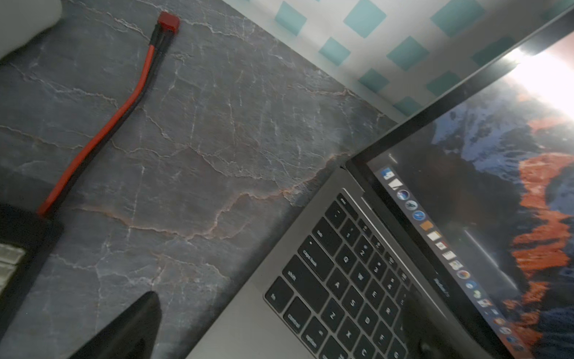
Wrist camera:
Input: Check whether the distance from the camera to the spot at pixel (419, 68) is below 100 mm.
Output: No
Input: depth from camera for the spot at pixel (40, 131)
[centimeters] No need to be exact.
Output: 13 cm
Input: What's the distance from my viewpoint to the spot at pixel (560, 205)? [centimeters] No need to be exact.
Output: 18 cm
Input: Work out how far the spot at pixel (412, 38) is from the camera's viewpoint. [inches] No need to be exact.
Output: 10 in
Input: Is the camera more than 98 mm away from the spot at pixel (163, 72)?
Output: Yes
